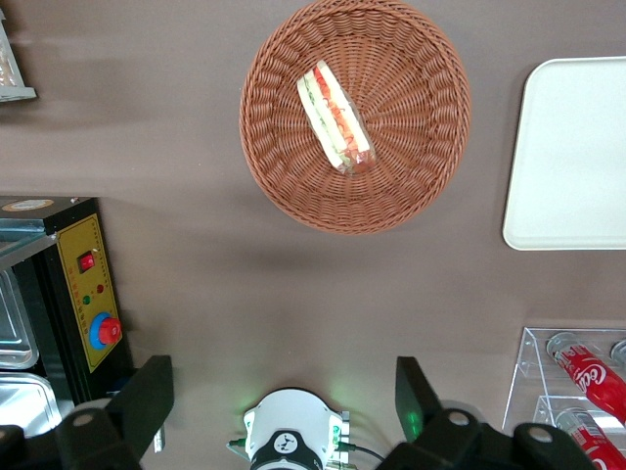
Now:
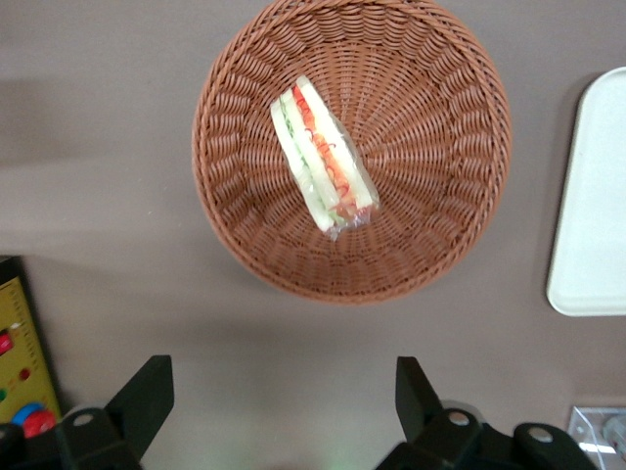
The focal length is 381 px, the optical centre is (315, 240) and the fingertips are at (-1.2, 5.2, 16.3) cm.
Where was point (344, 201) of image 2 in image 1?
[350, 146]
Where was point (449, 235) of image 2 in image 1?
[426, 182]
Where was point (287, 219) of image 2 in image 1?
[305, 170]
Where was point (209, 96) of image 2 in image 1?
[254, 73]
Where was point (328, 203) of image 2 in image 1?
[339, 148]
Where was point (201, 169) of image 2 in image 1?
[246, 128]
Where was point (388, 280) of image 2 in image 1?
[381, 216]
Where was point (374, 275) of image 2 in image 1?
[370, 213]
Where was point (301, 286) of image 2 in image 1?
[316, 219]
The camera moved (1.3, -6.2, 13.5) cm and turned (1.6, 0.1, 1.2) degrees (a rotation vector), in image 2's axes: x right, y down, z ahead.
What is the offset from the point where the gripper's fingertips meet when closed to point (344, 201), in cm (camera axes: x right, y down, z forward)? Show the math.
In image 1: (350, 146)
Lens distortion: small
Corrected for the turn = (350, 146) rotated by (-1.6, -0.1, -1.2) degrees = (347, 157)
Shift in y = 157 - 201 = -44 px
Pixels from centre = 157 - 240 = -83 px
Depth = (focal length · move down - pixels from centre · move ahead) / shift = (381 · (-6.2) - (-83) · 13.5) / (-44) = (-2362.2 - (-1120.5)) / (-44) = -1241.7 / (-44) = 28.2 cm
Right of the camera = (x - centre x) · depth / focal length = (344 - 315) · 28.2 / 381 = 2.1 cm
Down from the camera = (y - centre y) · depth / focal length = (201 - 240) · 28.2 / 381 = -2.9 cm
From the fingertips = (right, down, depth) - fingertips = (2.1, -2.9, 28.2) - (-1.2, 5.2, 16.3) = (3.3, -8.1, 11.9) cm
Would the fingertips close on that exact spot? no
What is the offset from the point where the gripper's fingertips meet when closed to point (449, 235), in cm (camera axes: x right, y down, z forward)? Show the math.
In image 1: (426, 182)
Lens distortion: small
Corrected for the turn = (426, 182) rotated by (-1.6, -0.1, -1.2) degrees = (424, 191)
Shift in y = 191 - 235 = -44 px
Pixels from centre = 191 - 240 = -49 px
Depth = (focal length · move down - pixels from centre · move ahead) / shift = (381 · (-6.2) - (-49) · 13.5) / (-44) = (-2362.2 - (-661.5)) / (-44) = -1700.7 / (-44) = 38.7 cm
Right of the camera = (x - centre x) · depth / focal length = (449 - 315) · 38.7 / 381 = 13.6 cm
Down from the camera = (y - centre y) · depth / focal length = (235 - 240) · 38.7 / 381 = -0.5 cm
From the fingertips = (right, down, depth) - fingertips = (13.6, -0.5, 38.7) - (-1.2, 5.2, 16.3) = (14.8, -5.7, 22.4) cm
Would the fingertips close on that exact spot? no
